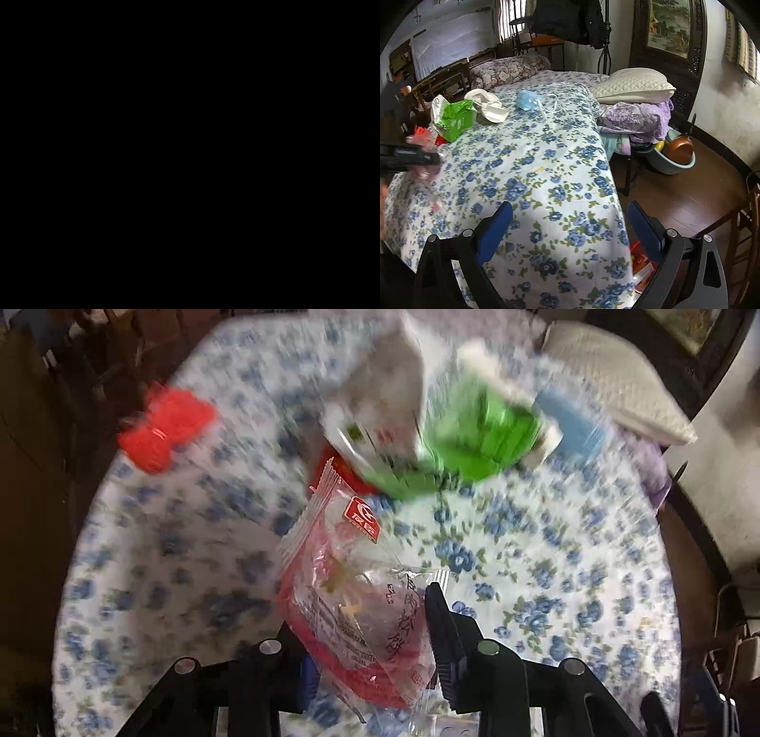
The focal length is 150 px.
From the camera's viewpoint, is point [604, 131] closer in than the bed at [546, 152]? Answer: No
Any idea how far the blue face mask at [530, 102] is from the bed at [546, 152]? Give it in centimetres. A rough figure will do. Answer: About 12 cm
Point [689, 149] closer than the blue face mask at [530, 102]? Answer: No
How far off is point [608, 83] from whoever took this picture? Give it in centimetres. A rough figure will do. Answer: About 52 cm
